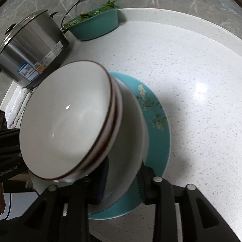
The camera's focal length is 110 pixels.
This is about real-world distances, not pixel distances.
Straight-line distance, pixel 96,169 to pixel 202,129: 5.7 inches.
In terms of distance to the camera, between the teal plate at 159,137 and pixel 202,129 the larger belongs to pixel 202,129.
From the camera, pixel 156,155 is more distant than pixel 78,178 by 1.2 inches.
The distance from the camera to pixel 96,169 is 3.3 inches.
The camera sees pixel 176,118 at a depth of 5.7 inches.
